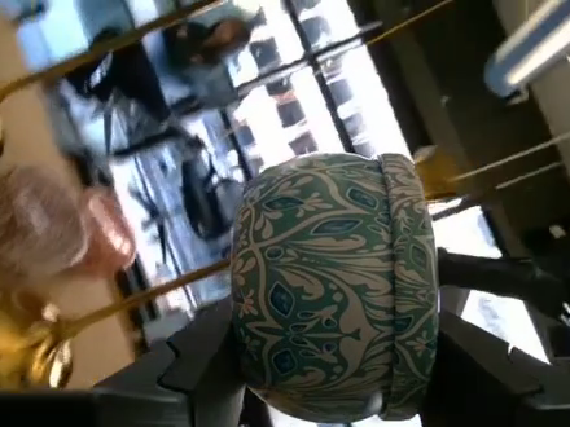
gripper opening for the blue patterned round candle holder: 3.9 centimetres
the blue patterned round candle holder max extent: 5.6 centimetres
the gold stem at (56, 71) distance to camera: 23.9 centimetres
